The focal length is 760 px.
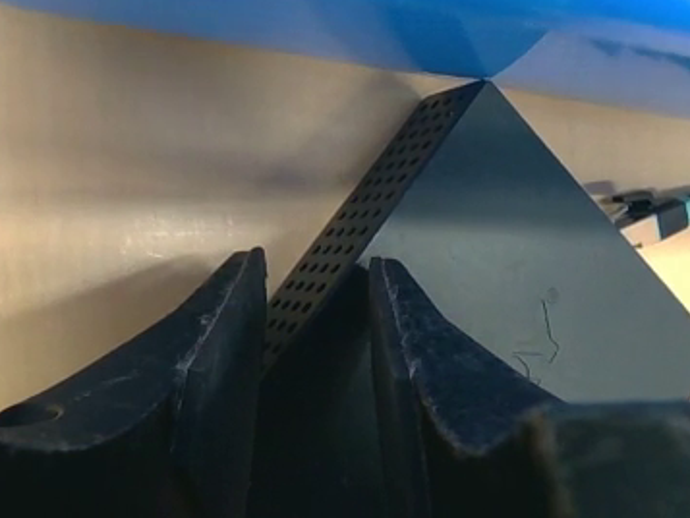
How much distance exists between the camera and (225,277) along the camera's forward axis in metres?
0.13

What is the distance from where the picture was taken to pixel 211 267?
0.518 feet

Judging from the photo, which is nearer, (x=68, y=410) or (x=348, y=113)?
(x=68, y=410)

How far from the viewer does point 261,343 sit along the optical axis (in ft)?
0.46

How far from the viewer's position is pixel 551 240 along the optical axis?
0.570 feet

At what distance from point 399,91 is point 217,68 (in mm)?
46

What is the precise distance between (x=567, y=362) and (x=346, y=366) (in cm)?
5.6

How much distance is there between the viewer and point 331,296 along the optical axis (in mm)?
147

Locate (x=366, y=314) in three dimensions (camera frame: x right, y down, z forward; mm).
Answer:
(4, 11, 150)

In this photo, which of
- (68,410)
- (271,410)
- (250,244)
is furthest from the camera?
(250,244)

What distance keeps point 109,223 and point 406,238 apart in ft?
0.19

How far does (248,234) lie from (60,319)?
4.1 centimetres

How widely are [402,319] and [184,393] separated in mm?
35

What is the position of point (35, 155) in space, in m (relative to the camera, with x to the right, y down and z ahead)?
(-0.059, -0.020, 0.142)

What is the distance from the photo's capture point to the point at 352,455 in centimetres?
14.8

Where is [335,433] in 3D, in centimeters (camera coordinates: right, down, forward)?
(-0.2, 3.3, 14.6)

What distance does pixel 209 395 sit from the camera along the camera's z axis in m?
0.09

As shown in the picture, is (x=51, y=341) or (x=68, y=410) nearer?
(x=68, y=410)

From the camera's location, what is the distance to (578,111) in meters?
0.21

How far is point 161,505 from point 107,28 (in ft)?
0.35

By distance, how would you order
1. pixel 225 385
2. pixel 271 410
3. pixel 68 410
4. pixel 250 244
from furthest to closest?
1. pixel 250 244
2. pixel 271 410
3. pixel 225 385
4. pixel 68 410

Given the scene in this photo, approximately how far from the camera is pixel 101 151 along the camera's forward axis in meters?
0.15

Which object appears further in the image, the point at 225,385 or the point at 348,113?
the point at 348,113
